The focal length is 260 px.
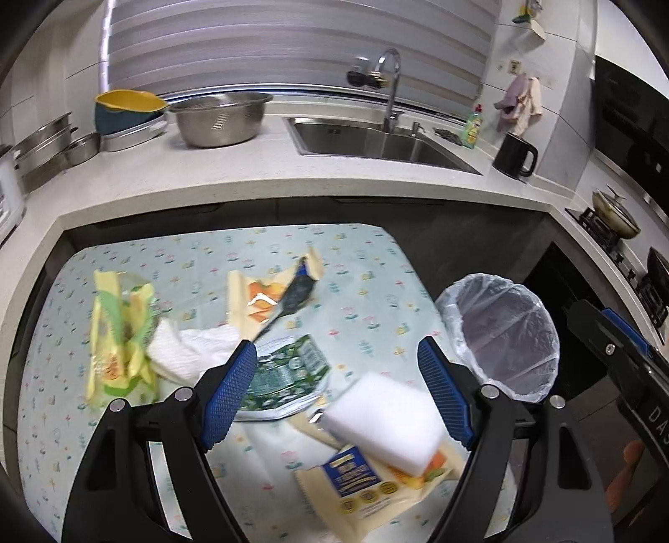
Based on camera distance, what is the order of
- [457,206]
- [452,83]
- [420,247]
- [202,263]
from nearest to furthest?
[202,263], [457,206], [420,247], [452,83]

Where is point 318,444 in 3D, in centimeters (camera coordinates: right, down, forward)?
(-1.6, 16.7, 20.7)

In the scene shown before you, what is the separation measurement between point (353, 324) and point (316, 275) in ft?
0.266

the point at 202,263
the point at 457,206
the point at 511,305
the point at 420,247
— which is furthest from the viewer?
the point at 420,247

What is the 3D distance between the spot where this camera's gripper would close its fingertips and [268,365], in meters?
0.144

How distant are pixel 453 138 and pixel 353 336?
104.1 cm

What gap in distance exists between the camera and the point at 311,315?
0.315 m

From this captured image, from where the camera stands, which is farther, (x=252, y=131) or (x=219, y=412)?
(x=252, y=131)

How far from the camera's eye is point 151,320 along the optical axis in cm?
20.4

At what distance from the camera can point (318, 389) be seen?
222mm

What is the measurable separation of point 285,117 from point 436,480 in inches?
39.44

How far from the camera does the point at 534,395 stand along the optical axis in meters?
0.252

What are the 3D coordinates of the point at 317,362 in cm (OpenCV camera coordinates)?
(-1.7, 8.7, 23.2)

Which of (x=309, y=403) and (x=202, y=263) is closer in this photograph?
(x=309, y=403)

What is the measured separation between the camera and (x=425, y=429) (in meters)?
0.158

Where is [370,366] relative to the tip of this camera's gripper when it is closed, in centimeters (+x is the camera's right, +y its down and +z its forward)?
(4.0, 7.4, 14.6)

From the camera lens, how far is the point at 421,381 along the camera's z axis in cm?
26.7

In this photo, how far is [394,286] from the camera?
371mm

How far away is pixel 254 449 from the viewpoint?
7.58 inches

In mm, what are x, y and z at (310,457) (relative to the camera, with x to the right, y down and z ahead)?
(-23, 177, 196)

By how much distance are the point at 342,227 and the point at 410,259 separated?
333 millimetres

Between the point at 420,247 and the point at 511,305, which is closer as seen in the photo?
the point at 511,305

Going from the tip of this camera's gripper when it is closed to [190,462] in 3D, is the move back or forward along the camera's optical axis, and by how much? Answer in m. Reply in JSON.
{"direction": "back", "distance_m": 0.087}

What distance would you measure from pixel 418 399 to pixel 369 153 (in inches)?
36.86

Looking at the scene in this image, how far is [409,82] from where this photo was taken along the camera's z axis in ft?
2.848

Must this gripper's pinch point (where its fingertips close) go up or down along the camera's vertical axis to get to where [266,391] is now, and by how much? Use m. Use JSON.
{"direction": "down", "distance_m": 0.079}

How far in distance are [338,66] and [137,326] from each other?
1043 mm
